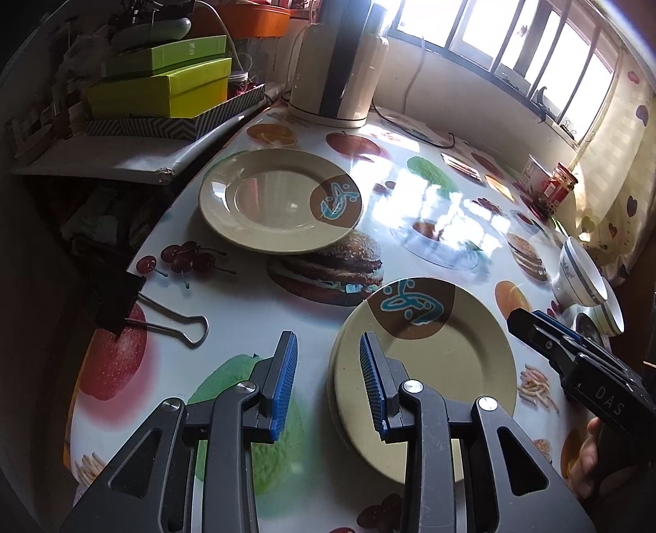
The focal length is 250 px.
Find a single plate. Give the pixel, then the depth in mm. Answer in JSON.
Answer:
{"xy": [279, 201], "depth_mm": 219}

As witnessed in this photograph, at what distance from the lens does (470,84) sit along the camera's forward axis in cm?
43.2

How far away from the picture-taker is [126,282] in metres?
0.152

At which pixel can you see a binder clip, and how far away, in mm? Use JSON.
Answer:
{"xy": [164, 324], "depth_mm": 145}

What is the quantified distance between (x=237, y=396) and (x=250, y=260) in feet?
0.419

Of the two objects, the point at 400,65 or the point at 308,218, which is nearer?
the point at 308,218

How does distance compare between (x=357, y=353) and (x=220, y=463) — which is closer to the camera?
(x=220, y=463)

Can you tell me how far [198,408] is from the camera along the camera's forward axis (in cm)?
7.1

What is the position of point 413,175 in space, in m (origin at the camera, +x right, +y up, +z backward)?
(0.123, 0.139, -0.319)

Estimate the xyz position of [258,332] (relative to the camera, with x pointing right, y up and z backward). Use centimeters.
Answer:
(-4.4, -3.8, -15.9)

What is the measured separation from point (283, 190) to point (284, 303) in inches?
4.52

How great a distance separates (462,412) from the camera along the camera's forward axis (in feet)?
0.208

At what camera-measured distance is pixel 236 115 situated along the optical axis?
35.1 cm

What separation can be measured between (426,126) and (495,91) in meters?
0.254

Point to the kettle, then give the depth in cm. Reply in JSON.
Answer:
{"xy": [340, 70], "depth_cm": 24.0}

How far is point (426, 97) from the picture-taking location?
0.498 m

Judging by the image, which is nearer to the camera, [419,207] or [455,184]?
[419,207]

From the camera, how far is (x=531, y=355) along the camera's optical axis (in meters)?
0.189

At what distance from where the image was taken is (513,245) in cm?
29.1
